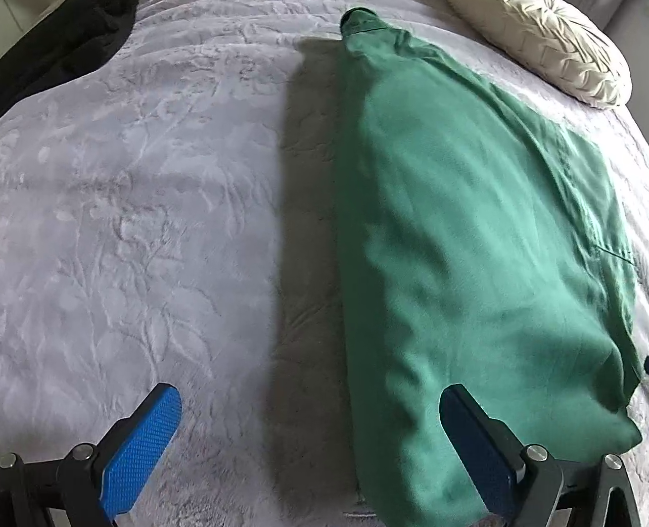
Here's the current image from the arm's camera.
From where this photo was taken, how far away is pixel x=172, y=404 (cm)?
9.3 centimetres
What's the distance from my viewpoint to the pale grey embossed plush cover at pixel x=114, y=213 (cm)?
18.2 centimetres
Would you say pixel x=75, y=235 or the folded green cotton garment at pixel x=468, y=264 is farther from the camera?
Pixel x=75, y=235
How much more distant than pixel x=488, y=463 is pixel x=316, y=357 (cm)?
9.5 centimetres
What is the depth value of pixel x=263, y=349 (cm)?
16.0 centimetres
